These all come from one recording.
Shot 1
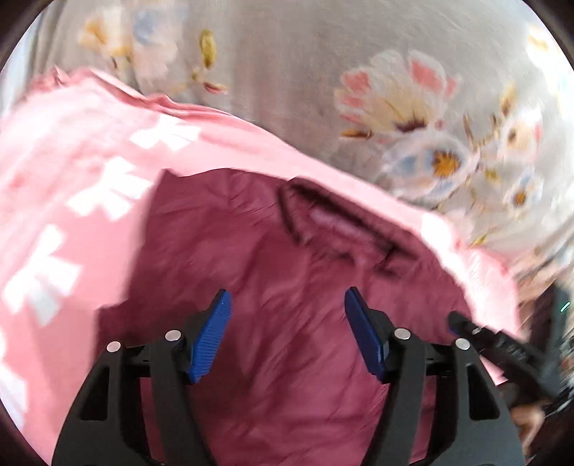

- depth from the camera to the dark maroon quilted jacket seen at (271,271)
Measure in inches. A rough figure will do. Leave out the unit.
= 8
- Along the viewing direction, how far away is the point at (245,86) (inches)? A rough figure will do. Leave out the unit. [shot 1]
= 12
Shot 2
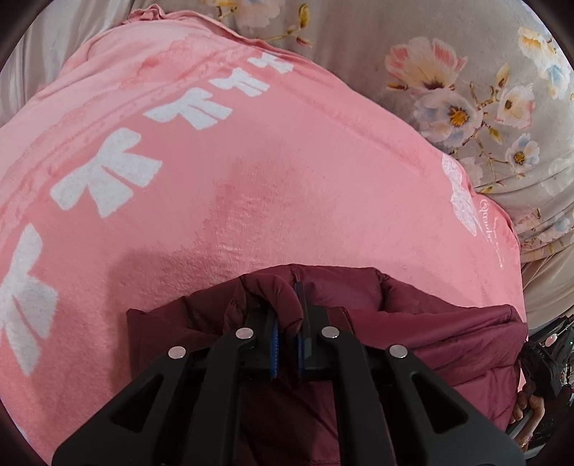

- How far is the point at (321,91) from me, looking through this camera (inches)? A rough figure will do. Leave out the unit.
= 16
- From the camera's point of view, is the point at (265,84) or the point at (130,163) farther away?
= point at (265,84)
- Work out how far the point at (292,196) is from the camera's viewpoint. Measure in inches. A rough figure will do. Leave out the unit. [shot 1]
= 10
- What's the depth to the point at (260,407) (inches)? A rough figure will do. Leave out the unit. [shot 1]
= 5
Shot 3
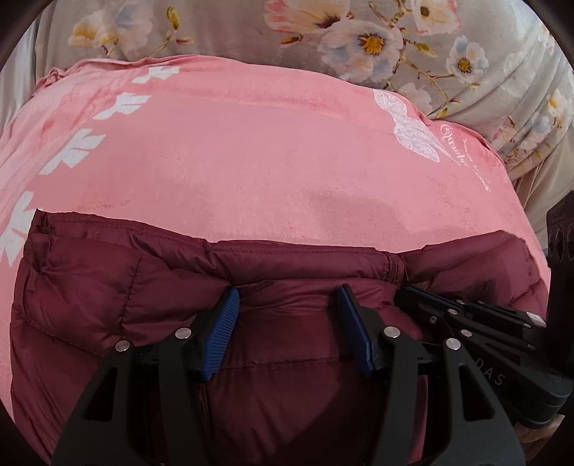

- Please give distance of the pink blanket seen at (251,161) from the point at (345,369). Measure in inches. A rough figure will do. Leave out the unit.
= 8
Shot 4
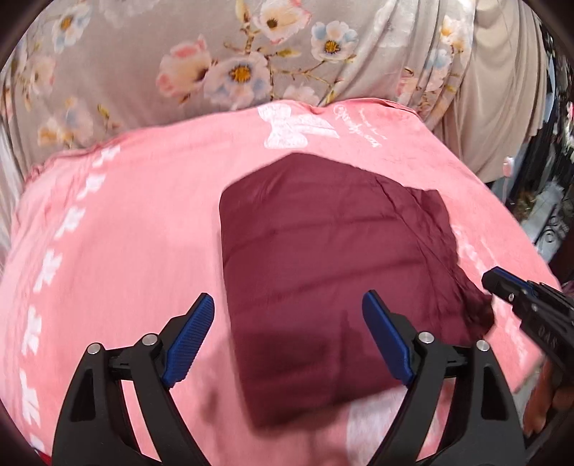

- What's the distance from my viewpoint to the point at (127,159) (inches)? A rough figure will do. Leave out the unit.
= 20
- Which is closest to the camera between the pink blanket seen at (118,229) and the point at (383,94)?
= pink blanket seen at (118,229)
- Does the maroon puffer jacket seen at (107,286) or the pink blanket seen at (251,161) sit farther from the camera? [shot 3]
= pink blanket
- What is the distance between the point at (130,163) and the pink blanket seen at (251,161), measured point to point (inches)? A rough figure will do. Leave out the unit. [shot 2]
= 5
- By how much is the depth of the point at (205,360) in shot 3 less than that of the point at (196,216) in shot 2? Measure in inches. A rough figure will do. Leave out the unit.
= 4
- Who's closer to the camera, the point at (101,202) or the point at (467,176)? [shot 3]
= point at (101,202)
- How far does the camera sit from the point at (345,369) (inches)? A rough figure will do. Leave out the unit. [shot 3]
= 3
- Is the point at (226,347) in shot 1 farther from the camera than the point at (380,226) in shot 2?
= no
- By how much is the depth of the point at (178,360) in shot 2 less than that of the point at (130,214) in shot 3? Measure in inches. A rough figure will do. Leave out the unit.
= 4
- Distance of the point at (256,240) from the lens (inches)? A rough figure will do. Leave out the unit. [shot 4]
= 8
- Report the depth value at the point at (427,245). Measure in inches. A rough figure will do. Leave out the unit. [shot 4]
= 8
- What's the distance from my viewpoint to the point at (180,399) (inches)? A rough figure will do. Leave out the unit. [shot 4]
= 7
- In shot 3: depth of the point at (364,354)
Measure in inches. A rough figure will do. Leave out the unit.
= 3
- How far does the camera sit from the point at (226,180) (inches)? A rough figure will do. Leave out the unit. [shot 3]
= 8
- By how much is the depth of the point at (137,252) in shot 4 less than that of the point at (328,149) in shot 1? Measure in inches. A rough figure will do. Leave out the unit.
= 3
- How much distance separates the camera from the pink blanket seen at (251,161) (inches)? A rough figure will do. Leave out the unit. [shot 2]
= 9
